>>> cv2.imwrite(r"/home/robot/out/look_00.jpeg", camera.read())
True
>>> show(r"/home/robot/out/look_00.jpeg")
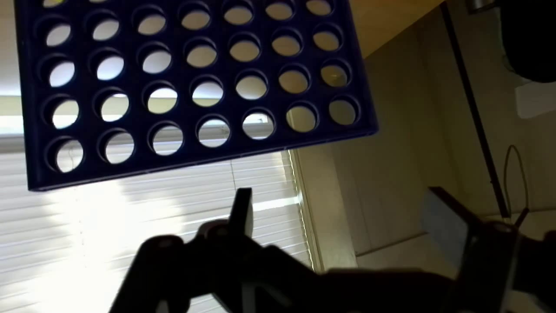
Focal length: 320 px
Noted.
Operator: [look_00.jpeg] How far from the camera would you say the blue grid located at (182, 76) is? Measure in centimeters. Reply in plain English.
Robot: Estimated at 24.6 centimeters.
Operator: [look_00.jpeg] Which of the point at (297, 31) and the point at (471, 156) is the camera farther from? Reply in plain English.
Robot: The point at (471, 156) is farther.
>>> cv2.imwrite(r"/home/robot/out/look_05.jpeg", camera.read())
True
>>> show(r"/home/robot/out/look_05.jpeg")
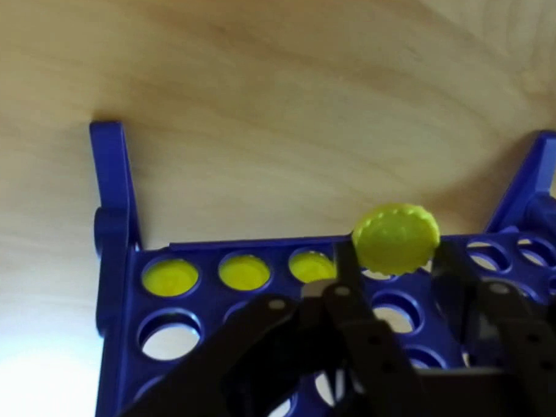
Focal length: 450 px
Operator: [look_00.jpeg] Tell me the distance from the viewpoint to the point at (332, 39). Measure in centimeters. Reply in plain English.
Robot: Roughly 27.4 centimeters.
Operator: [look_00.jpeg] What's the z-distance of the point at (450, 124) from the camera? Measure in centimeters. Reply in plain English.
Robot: Roughly 118.3 centimeters from the viewpoint.
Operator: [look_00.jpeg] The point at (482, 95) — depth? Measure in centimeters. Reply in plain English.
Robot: The camera is 105.1 centimeters from the point at (482, 95).
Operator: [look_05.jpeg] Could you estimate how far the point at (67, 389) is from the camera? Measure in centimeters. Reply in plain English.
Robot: 39.5 centimeters or so.
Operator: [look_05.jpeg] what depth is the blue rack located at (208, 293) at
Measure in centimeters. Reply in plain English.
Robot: Approximately 21.6 centimeters.
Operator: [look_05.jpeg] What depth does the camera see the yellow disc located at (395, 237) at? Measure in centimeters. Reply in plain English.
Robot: That's 16.2 centimeters.
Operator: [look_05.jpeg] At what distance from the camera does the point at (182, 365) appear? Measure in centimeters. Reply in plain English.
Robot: It's about 9.7 centimeters away.
